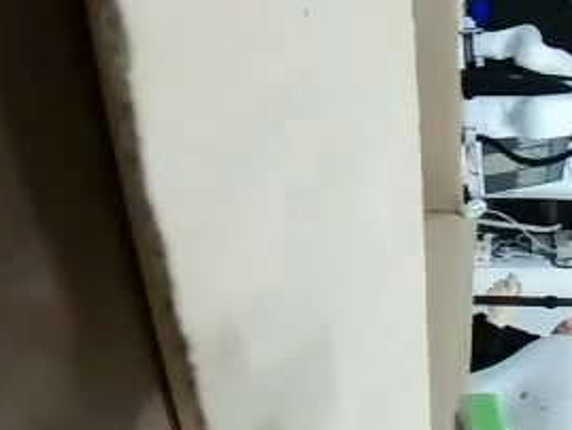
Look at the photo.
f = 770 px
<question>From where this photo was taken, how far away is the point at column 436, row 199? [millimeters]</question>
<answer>around 482 millimeters</answer>
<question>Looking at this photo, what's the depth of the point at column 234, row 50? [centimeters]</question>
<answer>around 11.1 centimeters</answer>
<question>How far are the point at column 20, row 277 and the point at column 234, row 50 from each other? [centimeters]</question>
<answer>around 11.4 centimeters</answer>
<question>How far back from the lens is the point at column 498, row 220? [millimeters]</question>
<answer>around 5223 millimeters</answer>
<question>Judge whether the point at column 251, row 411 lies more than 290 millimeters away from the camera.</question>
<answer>no</answer>
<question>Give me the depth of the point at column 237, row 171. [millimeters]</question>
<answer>around 113 millimeters</answer>
